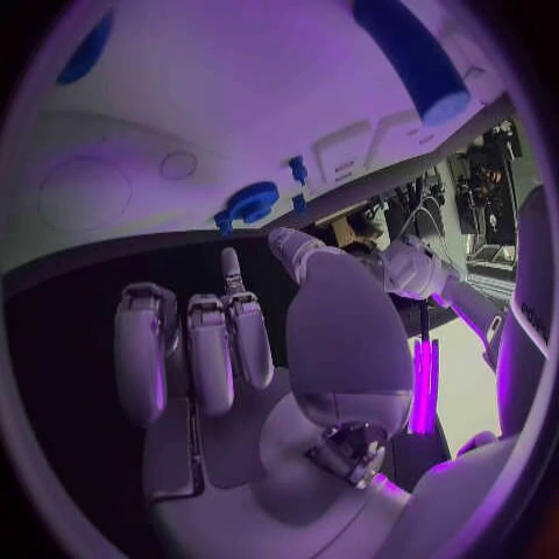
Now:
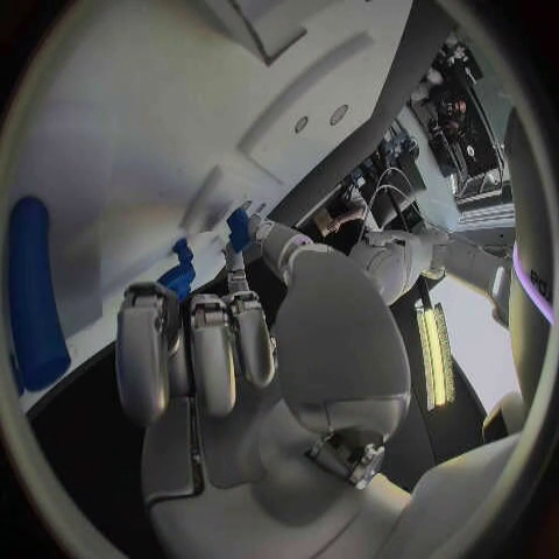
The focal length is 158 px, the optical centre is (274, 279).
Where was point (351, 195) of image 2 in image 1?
[374, 214]
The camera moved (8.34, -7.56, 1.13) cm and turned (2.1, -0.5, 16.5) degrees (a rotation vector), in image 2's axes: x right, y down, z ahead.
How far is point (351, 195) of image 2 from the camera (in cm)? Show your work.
In image 1: (374, 214)
Lens distortion: too large to triangulate
Estimated depth: about 128.2 cm
